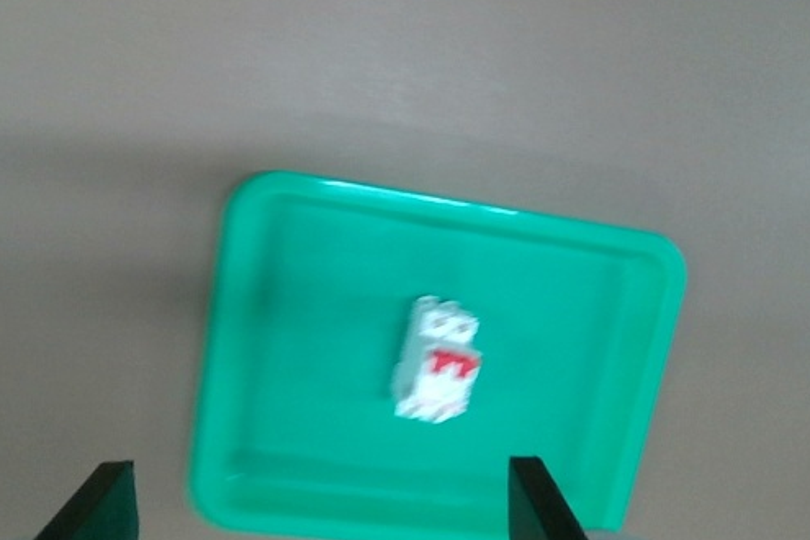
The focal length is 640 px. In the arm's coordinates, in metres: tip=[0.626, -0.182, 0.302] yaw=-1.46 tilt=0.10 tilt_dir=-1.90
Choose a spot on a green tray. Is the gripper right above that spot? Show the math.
Green tray: at (303, 450)
Where the gripper would land: (306, 257)
Gap right in the image ≈ -0.006 m
Gap up in the image ≈ -0.149 m
Image right, in the arm's axes = (cos(yaw), sin(yaw)) = (cos(-1.46), sin(-1.46)) = (0.111, -0.994)
Image up, in the arm's axes = (-sin(yaw), cos(yaw)) = (0.994, 0.111)
Move = gap right × image right + gap up × image up = -0.006 × (0.111, -0.994) + (-0.149) × (0.994, 0.111) = (-0.149, -0.011) m
Target = tip + move = (0.626, -0.182) + (-0.149, -0.011) = (0.477, -0.193) m
Length of the move = √((-0.149)² + (-0.011)²) = 0.149 m
Lined up (within 0.02 m)? 0.149 ≥ 0.02, so no
